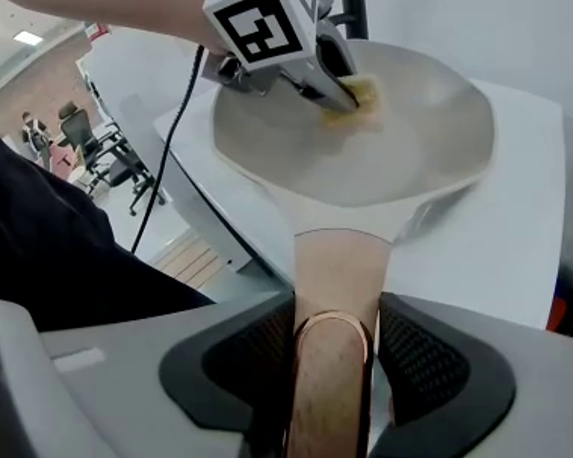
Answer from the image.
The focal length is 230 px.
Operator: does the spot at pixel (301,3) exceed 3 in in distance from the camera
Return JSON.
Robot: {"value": true}
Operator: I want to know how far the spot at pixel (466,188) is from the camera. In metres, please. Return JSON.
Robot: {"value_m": 0.161}
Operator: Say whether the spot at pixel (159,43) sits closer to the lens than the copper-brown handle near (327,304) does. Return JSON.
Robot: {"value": false}
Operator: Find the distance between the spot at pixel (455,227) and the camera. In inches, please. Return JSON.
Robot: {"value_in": 5.8}
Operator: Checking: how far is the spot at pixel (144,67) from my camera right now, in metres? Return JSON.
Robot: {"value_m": 0.436}
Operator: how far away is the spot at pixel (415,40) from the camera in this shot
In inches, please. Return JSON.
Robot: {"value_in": 11.1}
